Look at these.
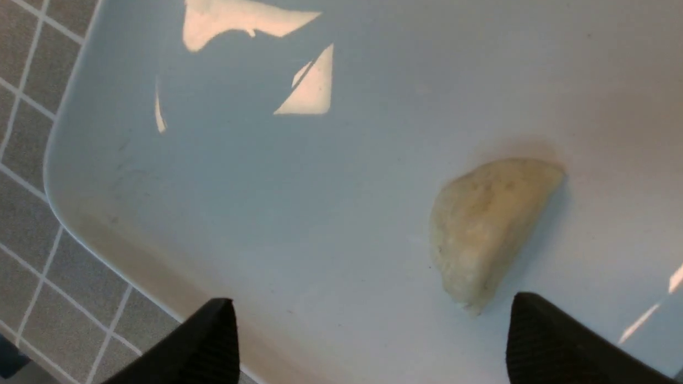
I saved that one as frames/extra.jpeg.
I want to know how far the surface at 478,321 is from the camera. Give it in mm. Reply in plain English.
The depth is 189 mm.
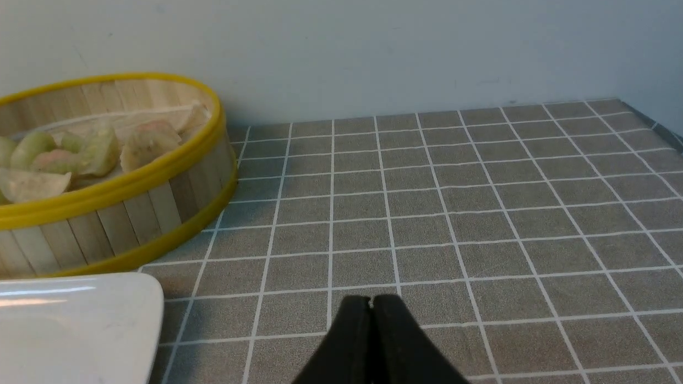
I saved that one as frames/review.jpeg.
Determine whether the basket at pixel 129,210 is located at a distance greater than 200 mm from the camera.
Yep
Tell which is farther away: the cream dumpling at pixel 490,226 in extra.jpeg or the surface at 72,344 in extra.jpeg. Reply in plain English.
Farther: the surface at 72,344 in extra.jpeg
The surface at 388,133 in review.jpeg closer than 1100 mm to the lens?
Yep
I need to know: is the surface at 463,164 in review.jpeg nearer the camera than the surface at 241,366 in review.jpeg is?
Nope
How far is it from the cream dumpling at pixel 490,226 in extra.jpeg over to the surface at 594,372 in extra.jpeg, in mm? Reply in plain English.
I get 92 mm.
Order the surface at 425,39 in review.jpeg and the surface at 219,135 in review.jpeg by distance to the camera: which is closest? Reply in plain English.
The nearer one is the surface at 219,135 in review.jpeg.
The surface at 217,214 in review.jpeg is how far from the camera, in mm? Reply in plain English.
It's about 439 mm away.
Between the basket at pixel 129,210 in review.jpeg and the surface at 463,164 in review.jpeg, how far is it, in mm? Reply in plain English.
290 mm
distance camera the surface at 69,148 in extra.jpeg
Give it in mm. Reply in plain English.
Estimated at 229 mm.
